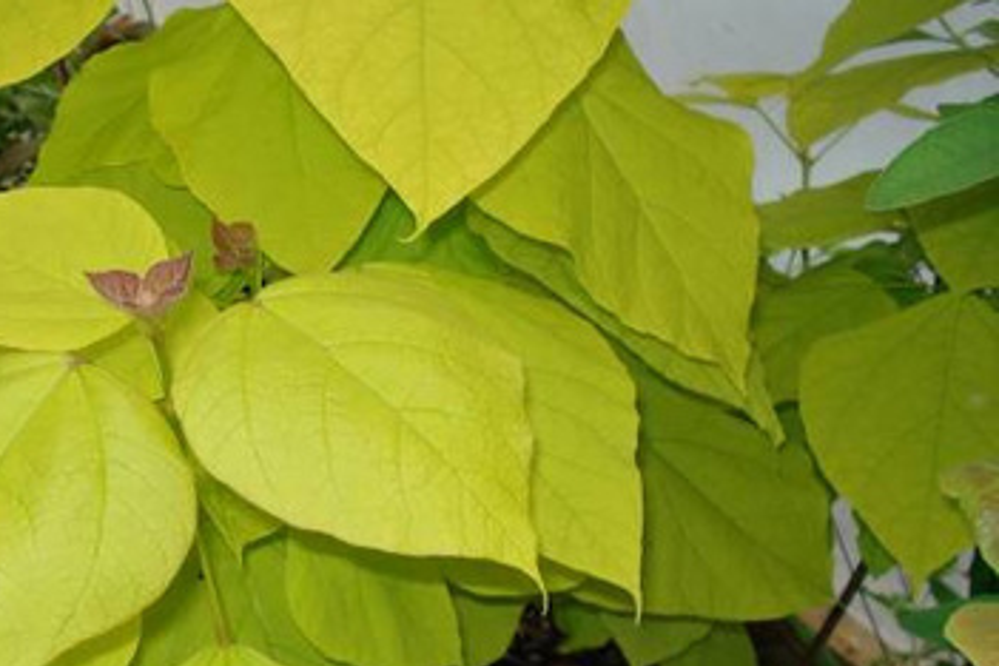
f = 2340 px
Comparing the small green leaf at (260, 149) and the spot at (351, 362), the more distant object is the small green leaf at (260, 149).
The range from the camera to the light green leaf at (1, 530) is 110.6 cm.
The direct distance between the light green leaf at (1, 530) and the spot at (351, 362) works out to 18.7 cm.
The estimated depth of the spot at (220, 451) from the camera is 109.6 cm.
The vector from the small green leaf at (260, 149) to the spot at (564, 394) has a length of 21.9 cm.
